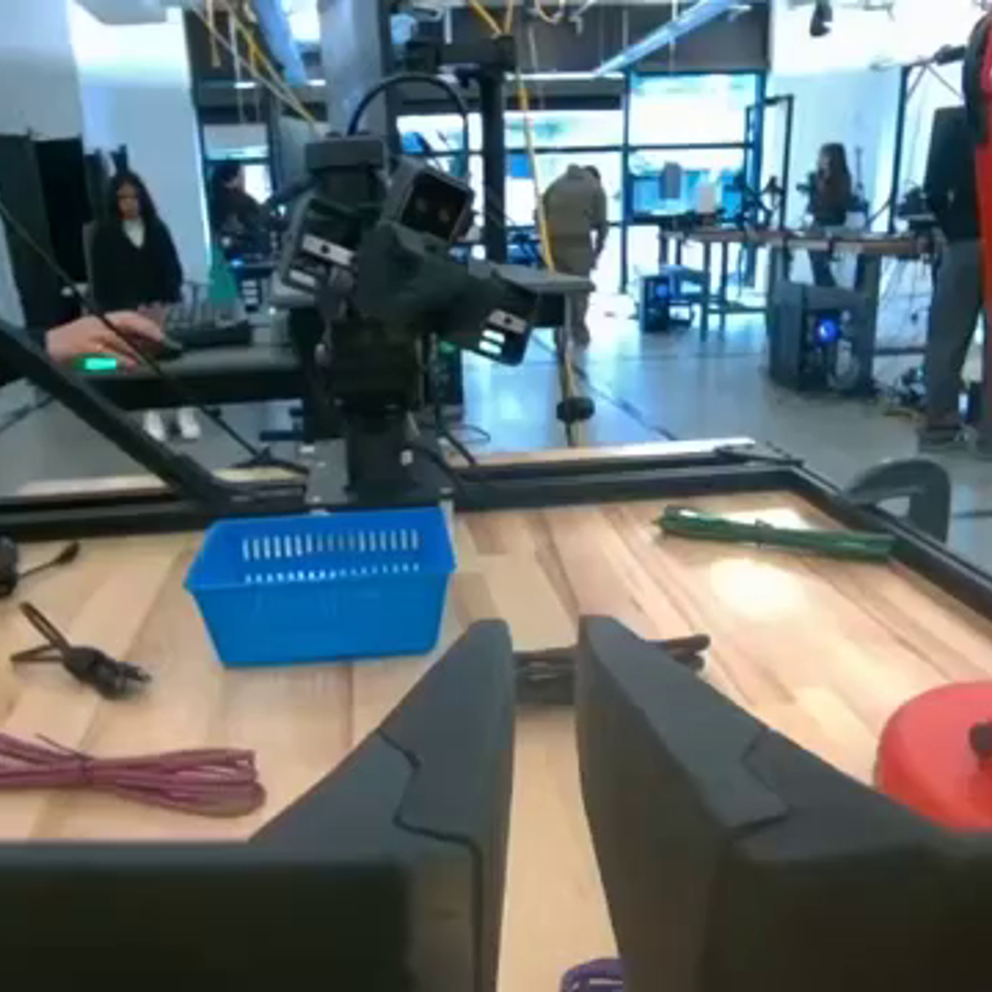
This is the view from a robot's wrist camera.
How much further along its pointing direction must the tool tip go to reach the level of the blue basket at 318,588? Report lengths in mm. Format: JSON -> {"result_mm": 353}
Relative to the TCP, is the blue basket at 318,588 off to the right? Format: JSON -> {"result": false}
